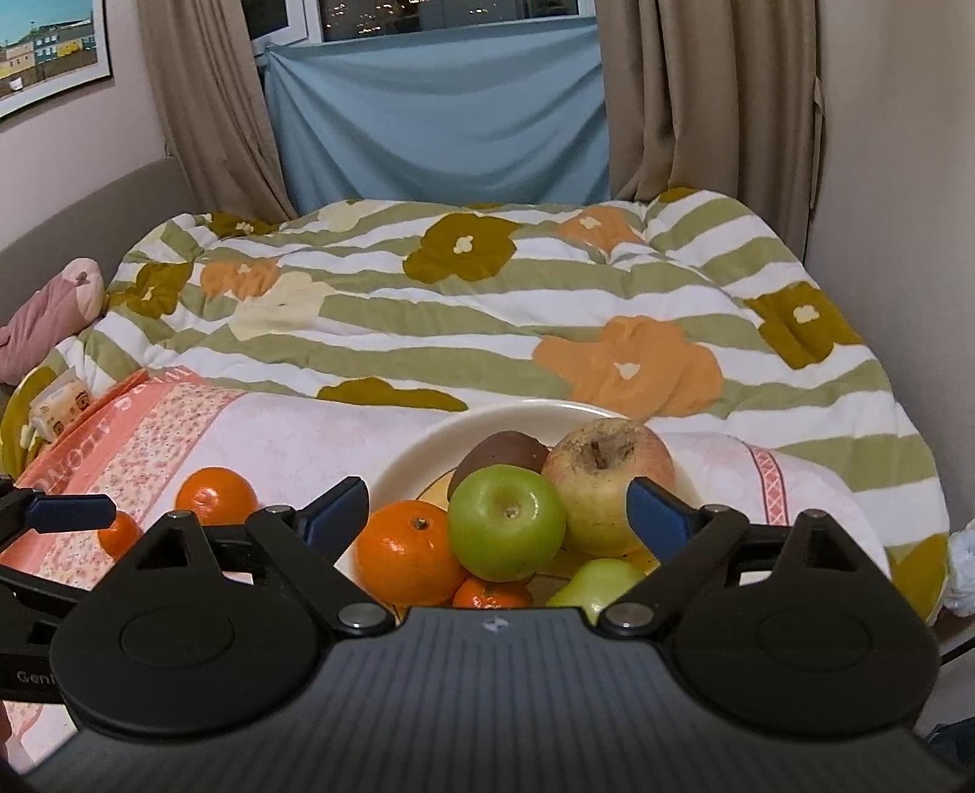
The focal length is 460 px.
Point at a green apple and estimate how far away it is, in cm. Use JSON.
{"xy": [506, 513], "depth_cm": 18.6}
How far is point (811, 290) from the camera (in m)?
0.723
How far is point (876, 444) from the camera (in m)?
0.421
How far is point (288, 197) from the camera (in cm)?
148.8
